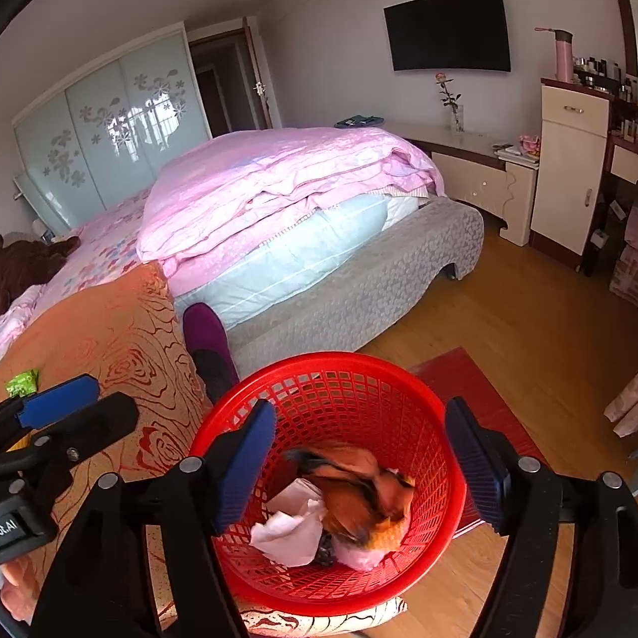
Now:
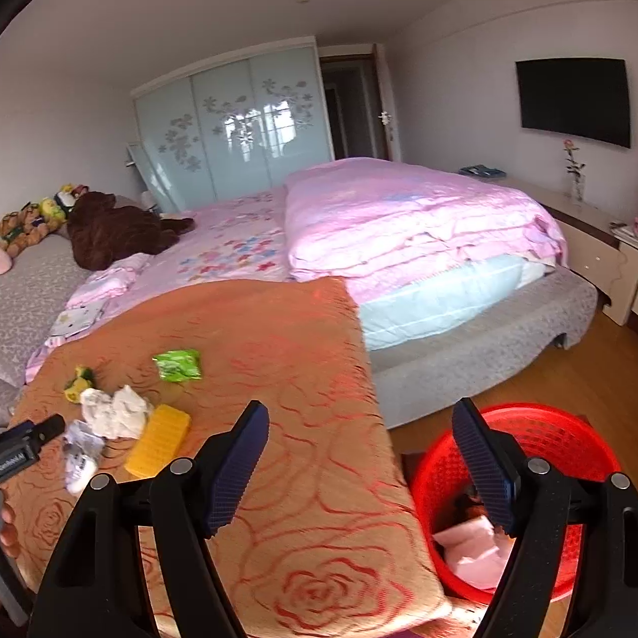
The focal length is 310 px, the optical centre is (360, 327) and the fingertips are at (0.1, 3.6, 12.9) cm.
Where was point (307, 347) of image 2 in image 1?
[103, 340]
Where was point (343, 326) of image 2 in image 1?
[137, 311]
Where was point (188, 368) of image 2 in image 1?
[29, 387]
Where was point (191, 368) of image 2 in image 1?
[30, 386]
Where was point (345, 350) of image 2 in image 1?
[129, 336]
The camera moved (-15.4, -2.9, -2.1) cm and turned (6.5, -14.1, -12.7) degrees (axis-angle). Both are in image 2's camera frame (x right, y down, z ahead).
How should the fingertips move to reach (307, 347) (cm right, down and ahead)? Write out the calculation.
In image 1: (103, 340)
Lens distortion: too large to triangulate
Depth ≈ 33.2 cm
Right of the camera = (x - centre x) * depth / focal length = (307 - 360) * 33.2 / 310 = -5.7 cm
Down from the camera = (y - centre y) * depth / focal length = (347 - 327) * 33.2 / 310 = 2.1 cm
From the fingertips = (right, down, depth) - fingertips = (-5.7, 2.1, 33.2) - (0.1, 3.6, 12.9) = (-5.8, -1.5, 20.3) cm
Is that point where the fingertips would close? no
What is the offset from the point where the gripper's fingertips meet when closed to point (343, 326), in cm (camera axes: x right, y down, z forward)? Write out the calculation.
In image 1: (137, 311)
Lens distortion: too large to triangulate
Depth ≈ 36.2 cm
Right of the camera = (x - centre x) * depth / focal length = (343 - 360) * 36.2 / 310 = -2.0 cm
Down from the camera = (y - centre y) * depth / focal length = (326 - 327) * 36.2 / 310 = -0.1 cm
From the fingertips = (right, down, depth) - fingertips = (-2.0, -0.1, 36.2) - (0.1, 3.6, 12.9) = (-2.1, -3.7, 23.3) cm
Is that point where the fingertips would close? no
